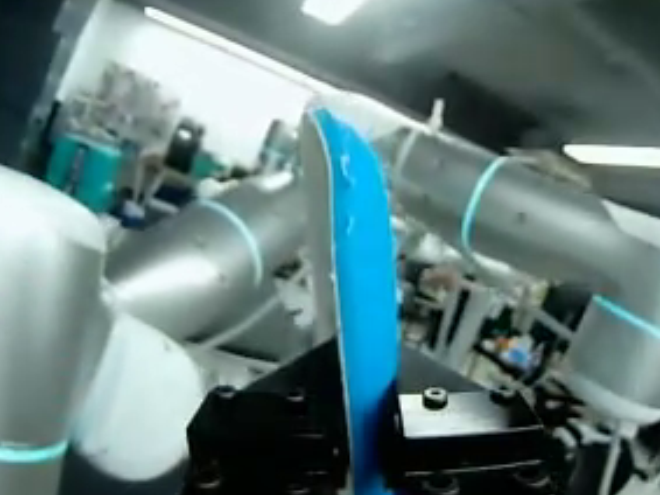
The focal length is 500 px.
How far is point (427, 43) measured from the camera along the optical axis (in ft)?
12.87

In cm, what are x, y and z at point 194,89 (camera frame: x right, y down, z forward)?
(-140.1, -156.3, 472.2)

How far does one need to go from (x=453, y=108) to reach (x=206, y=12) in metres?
2.69

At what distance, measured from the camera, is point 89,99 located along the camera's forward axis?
442.5cm

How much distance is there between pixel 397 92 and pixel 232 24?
180.3 cm

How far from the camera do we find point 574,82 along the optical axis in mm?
3639

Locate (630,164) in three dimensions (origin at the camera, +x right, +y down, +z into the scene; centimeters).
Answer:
(293.4, -72.3, 413.8)

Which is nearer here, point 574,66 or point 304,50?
point 574,66

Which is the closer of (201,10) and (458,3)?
(458,3)

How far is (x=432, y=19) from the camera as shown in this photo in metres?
3.64

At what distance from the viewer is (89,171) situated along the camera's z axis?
183.6 cm

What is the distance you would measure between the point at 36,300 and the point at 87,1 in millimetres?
5417

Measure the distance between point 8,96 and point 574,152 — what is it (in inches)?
190.78

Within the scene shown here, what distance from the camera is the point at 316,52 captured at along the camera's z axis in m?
4.60

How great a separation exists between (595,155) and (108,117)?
4.89m

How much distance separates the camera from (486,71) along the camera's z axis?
13.438ft

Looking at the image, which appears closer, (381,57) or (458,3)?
(458,3)

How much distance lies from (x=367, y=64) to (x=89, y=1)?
305.0cm

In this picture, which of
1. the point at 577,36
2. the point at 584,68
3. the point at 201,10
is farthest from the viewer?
the point at 201,10

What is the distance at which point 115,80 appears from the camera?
450.0cm

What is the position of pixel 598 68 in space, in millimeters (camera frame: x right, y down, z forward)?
(2119, -1353, 3295)

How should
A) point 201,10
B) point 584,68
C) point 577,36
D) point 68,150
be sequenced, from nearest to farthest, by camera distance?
1. point 68,150
2. point 577,36
3. point 584,68
4. point 201,10

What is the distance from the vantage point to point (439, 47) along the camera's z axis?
4.01m
